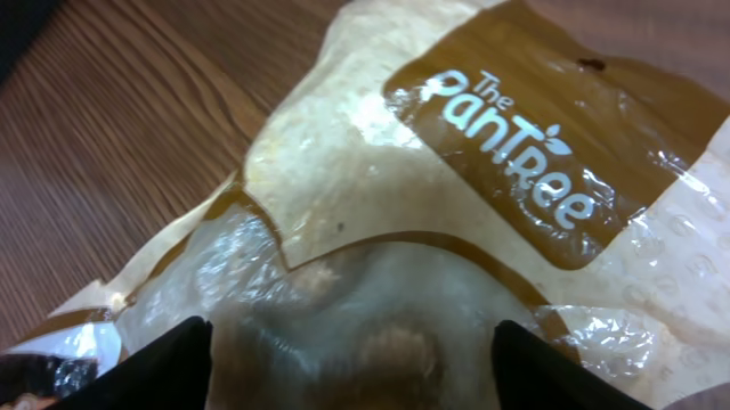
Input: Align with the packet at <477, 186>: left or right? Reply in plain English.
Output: To center on the packet at <477, 186>, the arm must translate right.
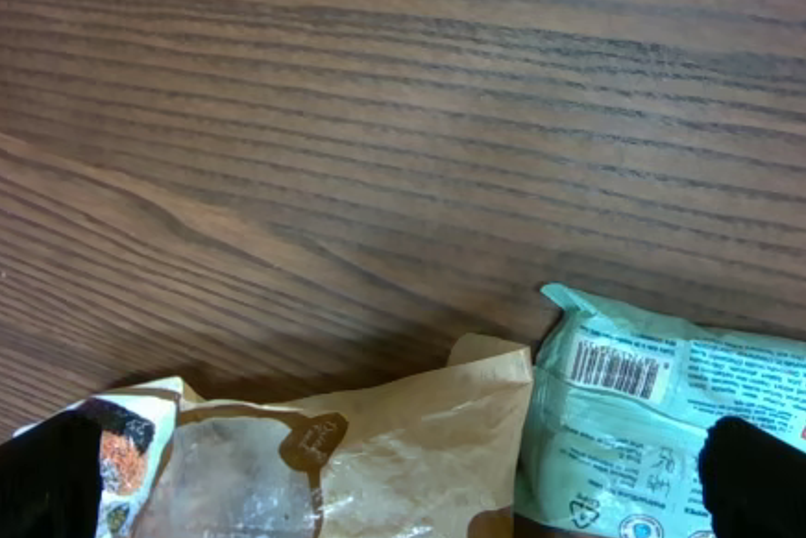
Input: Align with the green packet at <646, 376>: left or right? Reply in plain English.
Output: To center on the green packet at <646, 376>, the arm must translate right.
